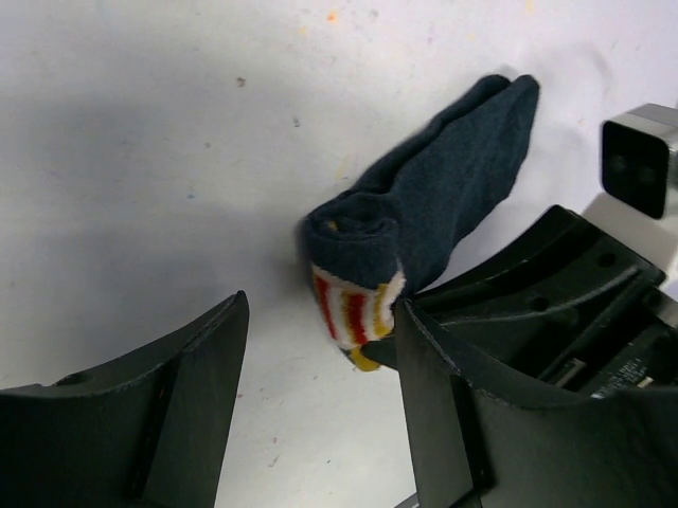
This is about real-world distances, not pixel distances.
* **spatial distance pixel (251,240) to pixel (337,467):** 17 cm
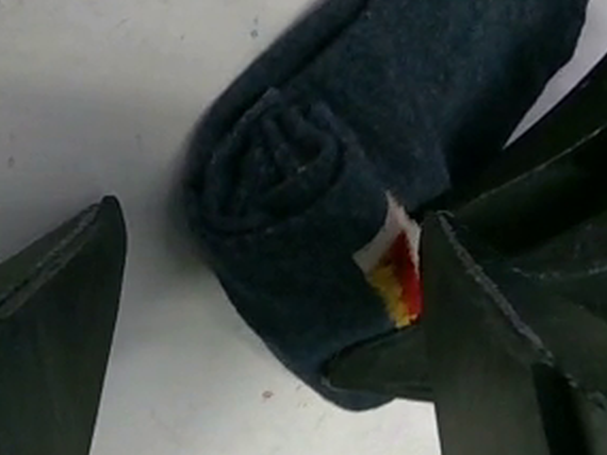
* **spatial distance pixel (548,139) to pixel (307,356):** 7 cm
